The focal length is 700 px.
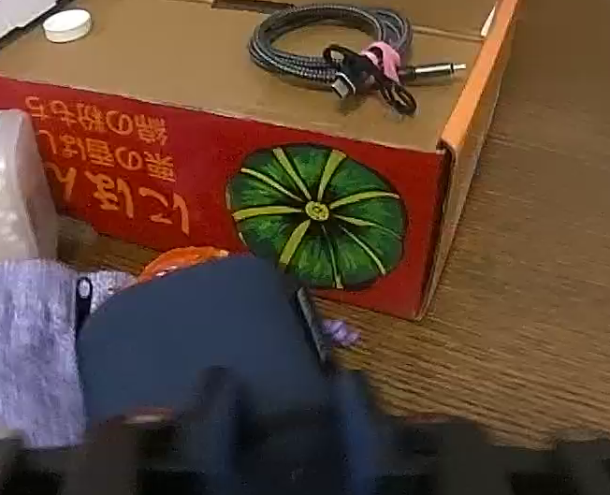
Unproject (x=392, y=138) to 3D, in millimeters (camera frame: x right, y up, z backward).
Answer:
(41, 50, -318)

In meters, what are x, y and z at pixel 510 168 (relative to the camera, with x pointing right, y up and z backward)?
(0.093, 0.035, -0.305)

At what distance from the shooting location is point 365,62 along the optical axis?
1.081ft

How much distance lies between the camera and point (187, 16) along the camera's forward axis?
423 mm

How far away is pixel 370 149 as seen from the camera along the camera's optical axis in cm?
19.4

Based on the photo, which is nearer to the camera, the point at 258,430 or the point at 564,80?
the point at 258,430

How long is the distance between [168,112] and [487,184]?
0.149 meters

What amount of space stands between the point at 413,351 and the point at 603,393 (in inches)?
2.63

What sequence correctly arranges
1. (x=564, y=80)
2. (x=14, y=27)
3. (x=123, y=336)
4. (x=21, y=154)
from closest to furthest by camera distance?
(x=123, y=336) → (x=21, y=154) → (x=564, y=80) → (x=14, y=27)

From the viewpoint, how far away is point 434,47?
387 mm

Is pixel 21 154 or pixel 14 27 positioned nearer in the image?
pixel 21 154

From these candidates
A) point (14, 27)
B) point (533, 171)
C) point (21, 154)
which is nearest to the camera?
point (21, 154)

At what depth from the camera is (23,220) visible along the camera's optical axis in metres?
0.225

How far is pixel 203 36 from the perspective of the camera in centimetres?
40.3

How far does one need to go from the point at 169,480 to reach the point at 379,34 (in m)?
0.326

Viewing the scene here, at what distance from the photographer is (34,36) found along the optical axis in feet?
1.356

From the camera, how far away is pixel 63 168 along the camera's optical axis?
24.9 centimetres

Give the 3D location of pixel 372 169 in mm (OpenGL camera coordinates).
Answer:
(19, 22, -198)

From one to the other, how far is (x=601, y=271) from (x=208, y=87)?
0.217 metres

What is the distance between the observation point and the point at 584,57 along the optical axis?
15.29 inches

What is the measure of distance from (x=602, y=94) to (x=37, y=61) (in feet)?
1.078

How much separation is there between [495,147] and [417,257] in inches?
4.91
